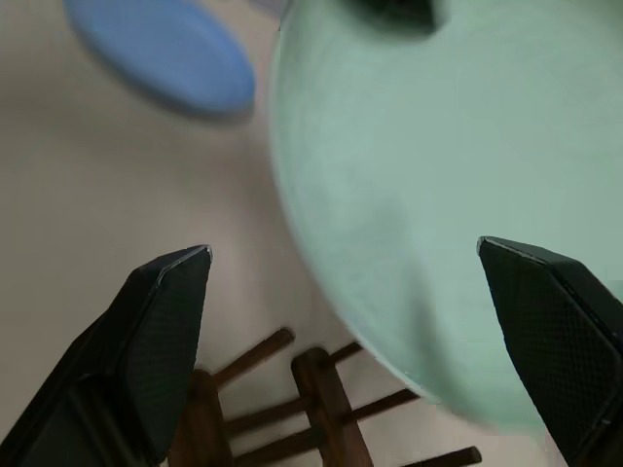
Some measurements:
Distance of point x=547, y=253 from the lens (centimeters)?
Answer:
Somewhere near 8.1 centimeters.
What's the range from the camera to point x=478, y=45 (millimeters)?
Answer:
It's roughly 163 millimeters from the lens.
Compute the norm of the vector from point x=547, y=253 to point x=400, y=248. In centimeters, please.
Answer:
5.1 centimeters
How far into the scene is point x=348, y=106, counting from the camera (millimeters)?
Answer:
I'd say 138 millimeters.
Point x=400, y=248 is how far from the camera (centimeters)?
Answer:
Estimated at 12.8 centimeters.
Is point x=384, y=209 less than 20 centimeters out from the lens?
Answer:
yes
